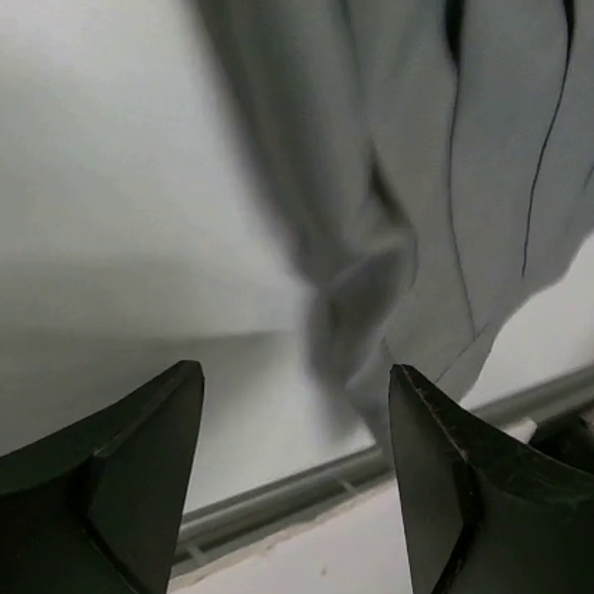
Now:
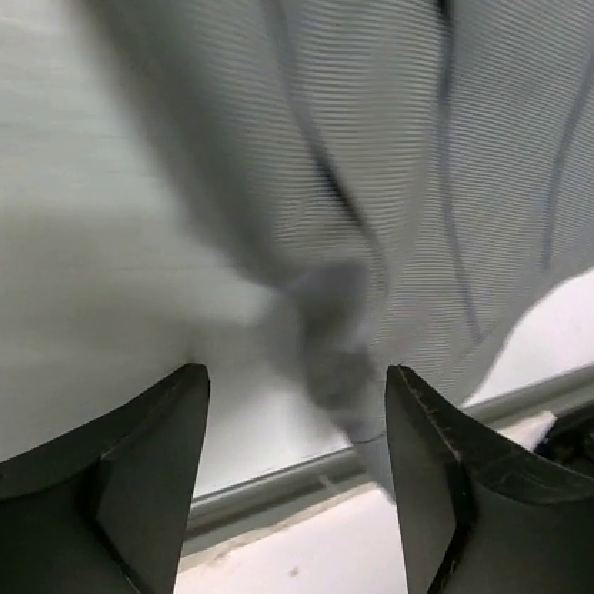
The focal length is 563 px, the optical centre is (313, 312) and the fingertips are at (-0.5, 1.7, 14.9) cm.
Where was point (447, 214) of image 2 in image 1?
[452, 226]
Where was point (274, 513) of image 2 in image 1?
[313, 509]
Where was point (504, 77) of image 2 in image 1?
[495, 112]
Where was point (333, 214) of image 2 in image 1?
[380, 209]
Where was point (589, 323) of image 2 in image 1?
[554, 338]
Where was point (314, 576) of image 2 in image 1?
[343, 575]
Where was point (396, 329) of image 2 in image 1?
[409, 327]
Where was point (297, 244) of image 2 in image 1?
[355, 231]
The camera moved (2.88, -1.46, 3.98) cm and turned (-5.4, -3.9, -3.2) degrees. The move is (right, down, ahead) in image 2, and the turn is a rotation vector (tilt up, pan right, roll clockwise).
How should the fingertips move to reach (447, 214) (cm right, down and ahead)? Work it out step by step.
Same point in image 1: (452, 226)
Lens distortion: small
With the camera's turn undone = (452, 226) rotated by (5.4, 3.9, 3.2) degrees = (503, 178)
Shift in x = 503 - 447 = 56 px
Pixels from centre = 503 - 313 = 190 px
Depth = (focal length * move right - pixels from centre * move ahead) / shift = (563 * 2.88 - 190 * 3.98) / 56 = (1621.44 - 756.2) / 56 = 865.24 / 56 = 15.5 cm
Right of the camera = (x - centre x) * depth / focal length = (447 - 313) * 15.5 / 563 = 3.7 cm
Down from the camera = (y - centre y) * depth / focal length = (214 - 312) * 15.5 / 563 = -2.7 cm
From the fingertips = (right, down, depth) - fingertips = (3.7, -2.7, 15.5) - (-0.5, 1.7, 14.9) = (4.2, -4.4, 0.6) cm
Between the fingers? no
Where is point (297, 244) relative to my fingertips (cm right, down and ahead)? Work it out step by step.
Same point in image 1: (355, 231)
Lens distortion: small
With the camera's turn undone = (355, 231) rotated by (5.4, 3.9, 3.2) degrees = (401, 179)
Shift in x = 401 - 297 = 104 px
Pixels from centre = 401 - 313 = 88 px
Depth = (focal length * move right - pixels from centre * move ahead) / shift = (563 * 2.88 - 88 * 3.98) / 104 = (1621.44 - 350.24) / 104 = 1271.2 / 104 = 12.2 cm
Right of the camera = (x - centre x) * depth / focal length = (297 - 313) * 12.2 / 563 = -0.3 cm
Down from the camera = (y - centre y) * depth / focal length = (244 - 312) * 12.2 / 563 = -1.5 cm
From the fingertips = (right, down, depth) - fingertips = (-0.3, -1.5, 12.2) - (-0.5, 1.7, 14.9) = (0.2, -3.2, -2.7) cm
Between the fingers? no
